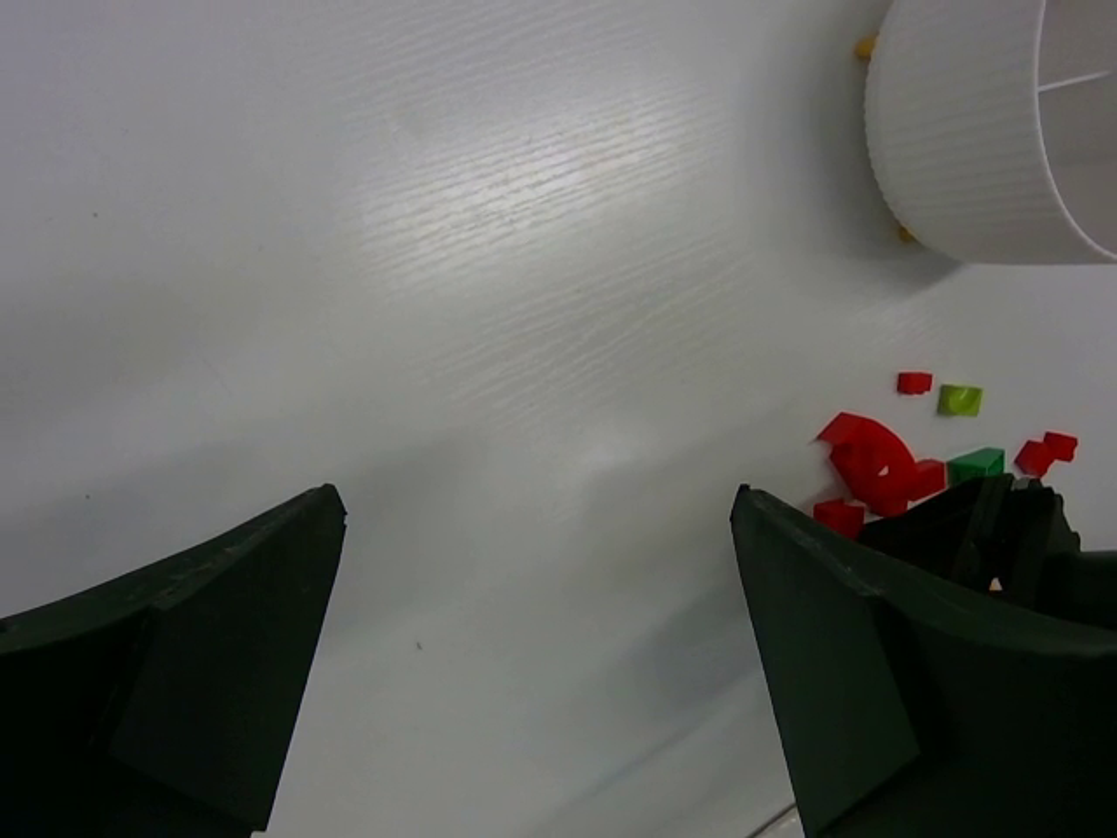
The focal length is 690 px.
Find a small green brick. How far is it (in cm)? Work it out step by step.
Location: (986, 461)
Endpoints: (948, 471), (1004, 458)
Span in the image = sqrt((1004 - 948)^2 + (471 - 458)^2) = 57 px
True span: about 3.3 cm
Distance from the camera = focal length * true span / span in the image = 690 * 3.3 / 57 = 39.9 cm
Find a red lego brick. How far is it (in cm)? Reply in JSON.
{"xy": [1060, 444], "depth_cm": 40.4}
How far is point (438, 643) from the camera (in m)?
0.29
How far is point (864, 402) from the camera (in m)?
0.35
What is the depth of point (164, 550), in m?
0.24
